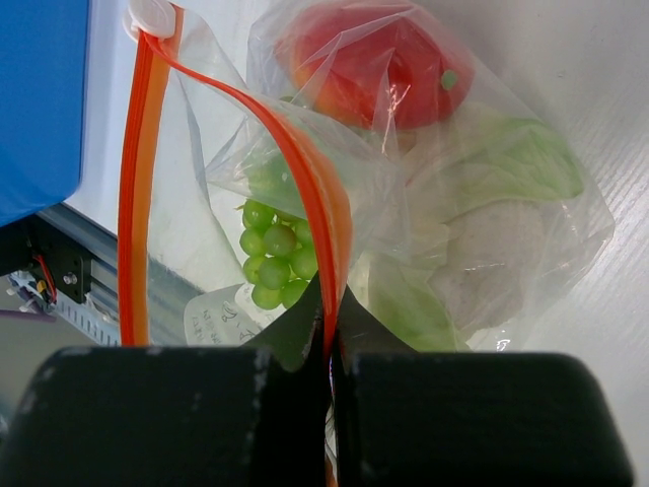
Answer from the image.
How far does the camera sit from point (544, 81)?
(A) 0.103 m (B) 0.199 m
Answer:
(B)
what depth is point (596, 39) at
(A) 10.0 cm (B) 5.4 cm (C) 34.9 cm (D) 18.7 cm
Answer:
(D)
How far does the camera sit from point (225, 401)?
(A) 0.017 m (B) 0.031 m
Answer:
(B)
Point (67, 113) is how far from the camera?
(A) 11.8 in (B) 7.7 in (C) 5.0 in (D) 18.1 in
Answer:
(A)
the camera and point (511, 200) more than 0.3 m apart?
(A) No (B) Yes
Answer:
(A)
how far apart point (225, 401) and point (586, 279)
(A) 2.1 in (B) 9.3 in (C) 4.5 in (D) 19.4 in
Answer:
(B)
